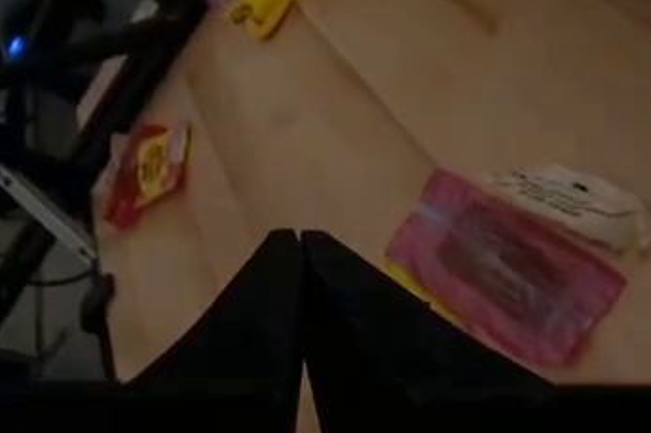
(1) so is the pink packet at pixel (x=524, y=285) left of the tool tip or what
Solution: No
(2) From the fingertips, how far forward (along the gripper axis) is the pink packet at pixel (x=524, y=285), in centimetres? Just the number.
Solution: 14.1
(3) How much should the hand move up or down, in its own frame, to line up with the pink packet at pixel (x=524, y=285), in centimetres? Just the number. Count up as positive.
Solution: -9.9
